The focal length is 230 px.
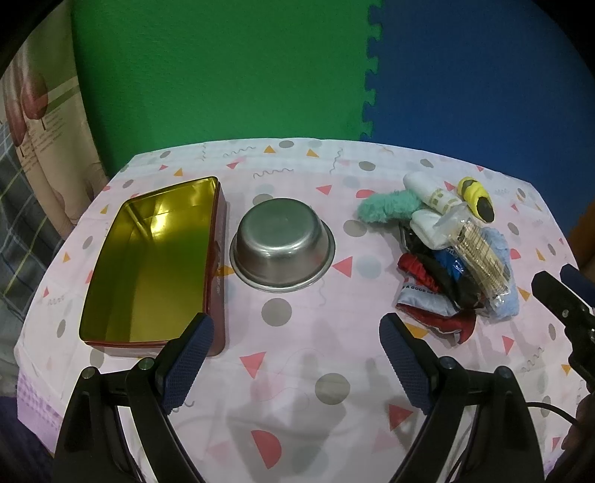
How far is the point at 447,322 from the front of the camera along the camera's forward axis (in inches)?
7.30

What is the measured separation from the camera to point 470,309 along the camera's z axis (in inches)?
6.62

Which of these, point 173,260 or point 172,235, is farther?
point 172,235

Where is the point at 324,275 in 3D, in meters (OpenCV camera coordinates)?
(0.030, 0.038, 0.254)

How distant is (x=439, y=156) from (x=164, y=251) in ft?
1.850

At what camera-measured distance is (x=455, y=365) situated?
6.1cm

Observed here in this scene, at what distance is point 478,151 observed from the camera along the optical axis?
0.396 metres

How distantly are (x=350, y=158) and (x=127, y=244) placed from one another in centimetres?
41.8

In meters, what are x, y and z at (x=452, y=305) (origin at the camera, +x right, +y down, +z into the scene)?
(0.157, 0.063, 0.188)

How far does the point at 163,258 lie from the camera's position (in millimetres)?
276

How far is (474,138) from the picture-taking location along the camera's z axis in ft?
1.239

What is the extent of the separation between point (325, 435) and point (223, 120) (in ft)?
1.896

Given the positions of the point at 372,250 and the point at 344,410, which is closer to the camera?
the point at 344,410

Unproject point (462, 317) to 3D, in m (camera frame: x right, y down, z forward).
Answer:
(0.167, 0.075, 0.180)

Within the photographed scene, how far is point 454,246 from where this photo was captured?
0.190 m

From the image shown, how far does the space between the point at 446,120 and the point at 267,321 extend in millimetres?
520

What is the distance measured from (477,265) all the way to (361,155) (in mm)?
310

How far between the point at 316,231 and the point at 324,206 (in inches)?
3.51

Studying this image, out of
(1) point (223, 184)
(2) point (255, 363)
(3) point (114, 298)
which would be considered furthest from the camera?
(1) point (223, 184)

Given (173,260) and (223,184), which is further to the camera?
(223,184)

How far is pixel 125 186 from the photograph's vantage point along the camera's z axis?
0.417m

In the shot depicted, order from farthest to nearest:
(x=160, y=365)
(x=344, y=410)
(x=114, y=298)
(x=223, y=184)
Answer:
(x=223, y=184) > (x=114, y=298) > (x=344, y=410) > (x=160, y=365)

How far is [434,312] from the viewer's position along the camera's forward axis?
0.192 meters
